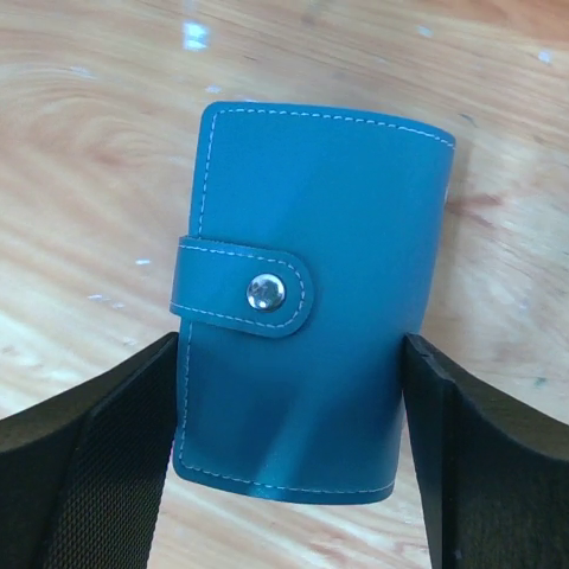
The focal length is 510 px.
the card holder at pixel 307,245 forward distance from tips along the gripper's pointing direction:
9 millimetres
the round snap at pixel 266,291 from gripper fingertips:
30 millimetres
